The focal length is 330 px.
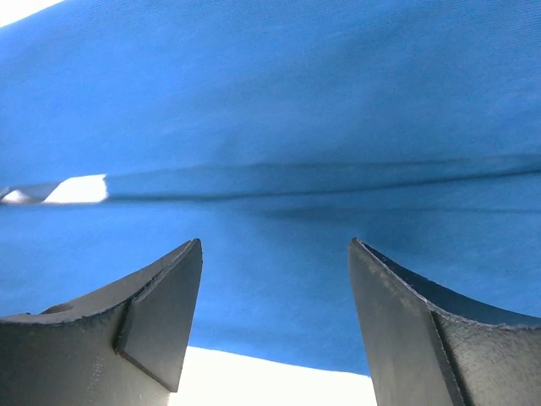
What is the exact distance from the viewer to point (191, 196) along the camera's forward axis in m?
0.181

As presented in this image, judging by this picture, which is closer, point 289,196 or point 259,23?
point 259,23

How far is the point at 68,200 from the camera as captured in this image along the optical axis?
21.4 cm

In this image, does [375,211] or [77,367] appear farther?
[375,211]

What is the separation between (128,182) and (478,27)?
0.181 meters

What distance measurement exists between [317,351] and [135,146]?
15.7cm

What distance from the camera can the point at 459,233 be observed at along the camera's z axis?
14.3 centimetres

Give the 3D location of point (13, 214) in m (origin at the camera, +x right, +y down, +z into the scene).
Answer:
(-0.192, 0.004, 0.239)

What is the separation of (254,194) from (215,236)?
0.122 feet

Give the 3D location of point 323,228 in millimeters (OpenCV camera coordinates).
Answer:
(23, 10, 164)

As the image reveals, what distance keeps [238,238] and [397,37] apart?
120 mm

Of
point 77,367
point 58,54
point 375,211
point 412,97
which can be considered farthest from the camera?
point 58,54

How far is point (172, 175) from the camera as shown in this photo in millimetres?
180

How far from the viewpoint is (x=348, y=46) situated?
0.422ft

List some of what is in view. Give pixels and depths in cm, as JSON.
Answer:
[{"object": "blue cloth", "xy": [270, 127], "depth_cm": 15.2}]

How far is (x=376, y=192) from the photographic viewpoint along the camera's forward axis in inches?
5.84

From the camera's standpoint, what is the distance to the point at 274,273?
0.184 meters

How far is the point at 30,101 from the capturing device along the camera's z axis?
19.1cm
